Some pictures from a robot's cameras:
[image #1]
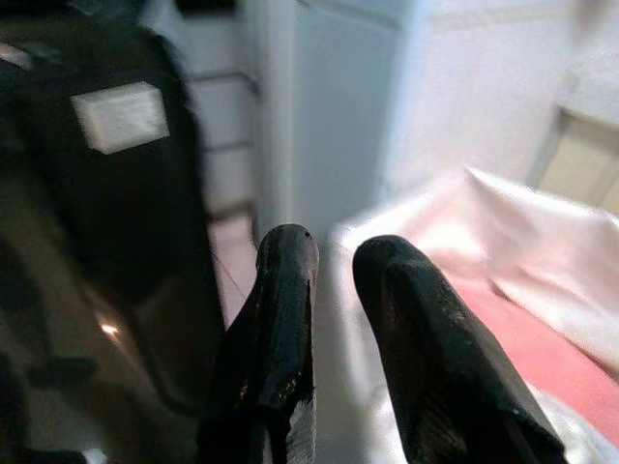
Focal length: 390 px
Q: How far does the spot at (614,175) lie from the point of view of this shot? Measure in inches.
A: About 15.5 inches.
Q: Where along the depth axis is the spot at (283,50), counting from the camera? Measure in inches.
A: 13.6 inches or so.
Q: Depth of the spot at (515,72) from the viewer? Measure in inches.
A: It's about 10.8 inches away.
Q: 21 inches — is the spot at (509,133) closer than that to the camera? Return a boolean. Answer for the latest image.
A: True
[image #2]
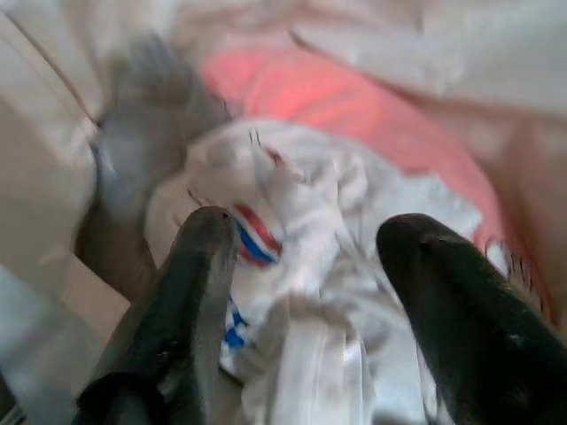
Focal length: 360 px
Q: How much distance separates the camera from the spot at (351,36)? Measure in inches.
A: 9.8 inches, roughly.
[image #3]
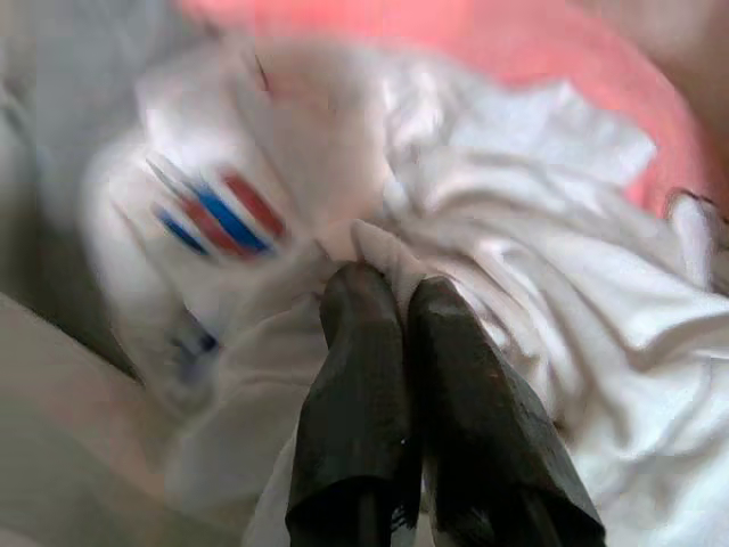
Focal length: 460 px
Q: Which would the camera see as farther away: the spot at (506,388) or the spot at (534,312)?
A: The spot at (534,312) lies farther out.
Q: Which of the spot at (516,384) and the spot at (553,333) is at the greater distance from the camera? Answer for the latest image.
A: It would be the spot at (553,333).
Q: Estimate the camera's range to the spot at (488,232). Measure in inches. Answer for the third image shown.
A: It's about 4.7 inches away.
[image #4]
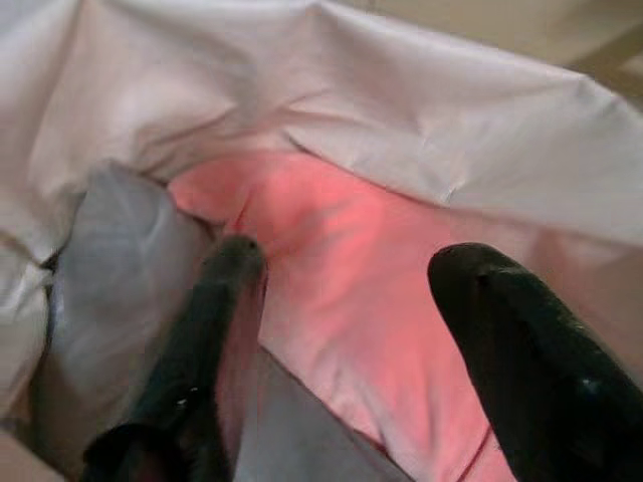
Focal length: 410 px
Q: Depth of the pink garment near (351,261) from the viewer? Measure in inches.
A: Maybe 11.8 inches.
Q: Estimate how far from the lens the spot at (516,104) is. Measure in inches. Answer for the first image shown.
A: Depth: 11.6 inches.
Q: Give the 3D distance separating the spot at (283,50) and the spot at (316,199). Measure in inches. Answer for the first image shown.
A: roughly 5.5 inches
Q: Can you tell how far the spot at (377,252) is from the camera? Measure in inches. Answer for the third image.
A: I'd say 3.8 inches.
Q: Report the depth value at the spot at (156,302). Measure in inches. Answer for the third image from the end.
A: Approximately 2.4 inches.
